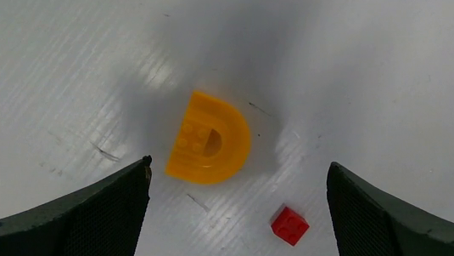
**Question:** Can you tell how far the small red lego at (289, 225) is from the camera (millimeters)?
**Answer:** Maybe 201 mm.

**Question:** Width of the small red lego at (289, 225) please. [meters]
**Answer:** About 0.018 m across.

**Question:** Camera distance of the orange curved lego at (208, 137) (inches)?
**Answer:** 7.1 in, roughly.

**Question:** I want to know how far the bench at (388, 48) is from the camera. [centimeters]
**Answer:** The camera is 19.5 cm from the bench at (388, 48).

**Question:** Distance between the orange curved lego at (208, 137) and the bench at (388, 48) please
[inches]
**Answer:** Roughly 4.6 in.

